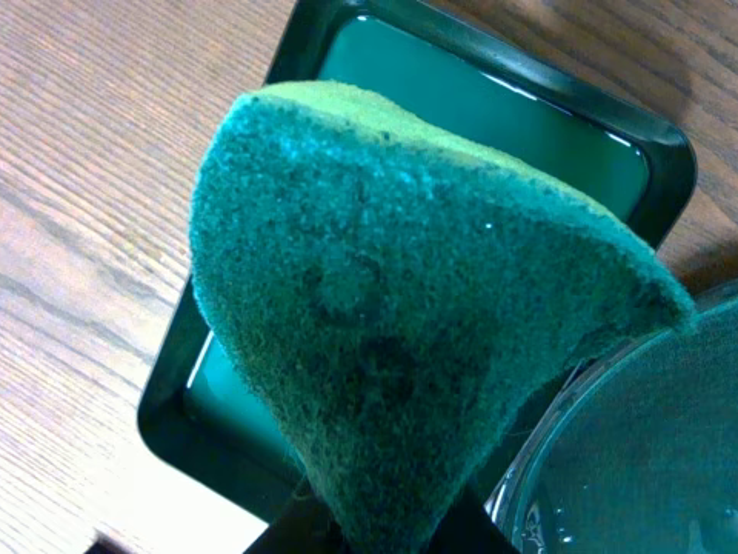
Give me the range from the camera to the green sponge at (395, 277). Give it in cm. About 6.1cm.
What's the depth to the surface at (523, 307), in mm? It's about 61mm away.
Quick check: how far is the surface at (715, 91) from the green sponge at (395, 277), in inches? Close to 9.6in.
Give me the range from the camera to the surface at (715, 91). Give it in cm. I'd estimate 22.5cm.
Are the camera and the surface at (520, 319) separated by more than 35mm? yes
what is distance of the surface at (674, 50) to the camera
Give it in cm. Close to 22.6cm.
